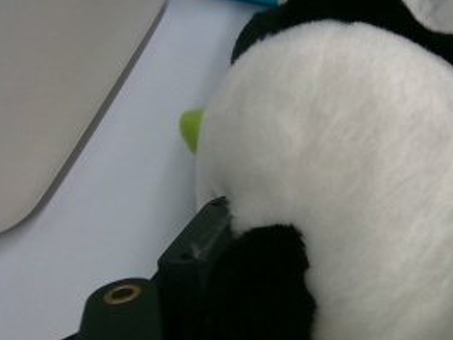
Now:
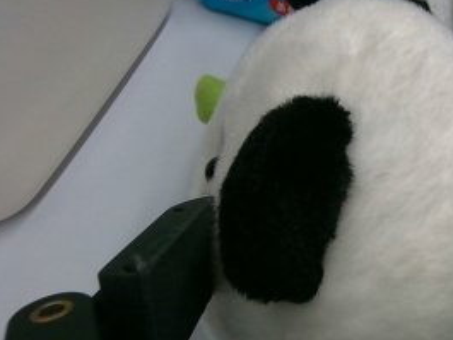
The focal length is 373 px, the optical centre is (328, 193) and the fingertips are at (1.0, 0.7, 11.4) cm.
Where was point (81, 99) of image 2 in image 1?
[78, 99]
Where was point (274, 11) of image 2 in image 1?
out of view
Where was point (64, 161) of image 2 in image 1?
[66, 165]
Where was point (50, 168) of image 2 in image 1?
[51, 173]
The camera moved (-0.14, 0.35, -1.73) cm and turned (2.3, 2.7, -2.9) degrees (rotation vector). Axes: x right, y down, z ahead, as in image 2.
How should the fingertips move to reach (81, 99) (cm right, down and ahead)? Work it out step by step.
In image 1: (78, 99)
Lens distortion: small
With the camera's turn undone = (78, 99) rotated by (-2.3, -2.7, 2.9) degrees = (59, 99)
Parallax in x = 59 - 81 = -22 px
Pixels from centre = 59 - 328 = -269 px
Depth = (focal length × move right - pixels from centre × move ahead) / parallax = (373 × (-0.14) - (-269) × (-1.73)) / (-22) = (-52.22 - 465.37) / (-22) = -517.59 / (-22) = 23.5 cm
Right of the camera ≈ -15.8 cm
Down from the camera ≈ -6.0 cm
From the fingertips = (right, down, depth) - fingertips = (-15.8, -6.0, 23.5) - (1.0, 0.7, 11.4) = (-16.8, -6.7, 12.1) cm
Is that point where the fingertips would close? no
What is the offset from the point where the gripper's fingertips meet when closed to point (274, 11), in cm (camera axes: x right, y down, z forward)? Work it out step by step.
In image 1: out of view, so can't triangulate
Depth ≈ 31.4 cm
Right of the camera ≈ -4.6 cm
Down from the camera ≈ -15.5 cm
From the fingertips = (right, down, depth) - fingertips = (-4.6, -15.5, 31.4) - (1.0, 0.7, 11.4) = (-5.6, -16.2, 20.0) cm
Is that point where the fingertips would close? no
